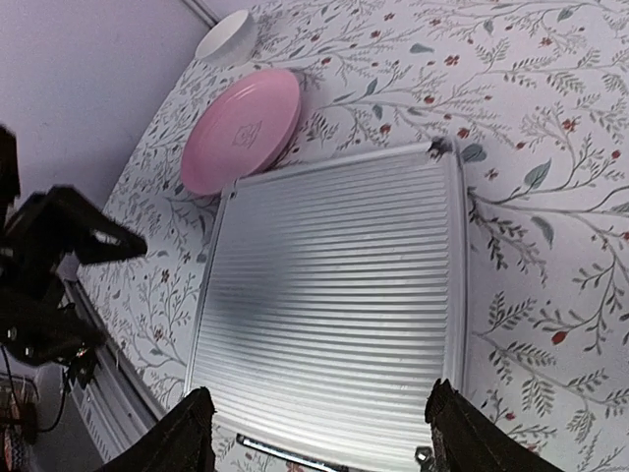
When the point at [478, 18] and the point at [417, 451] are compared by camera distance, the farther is the point at [478, 18].
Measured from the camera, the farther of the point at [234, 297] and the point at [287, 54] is the point at [287, 54].
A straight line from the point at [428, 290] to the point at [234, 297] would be 141 mm long.
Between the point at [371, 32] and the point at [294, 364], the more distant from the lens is the point at [371, 32].
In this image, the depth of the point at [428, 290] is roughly 172 mm.
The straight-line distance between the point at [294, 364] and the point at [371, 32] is 398 mm.
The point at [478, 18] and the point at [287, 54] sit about 280 mm from each other.
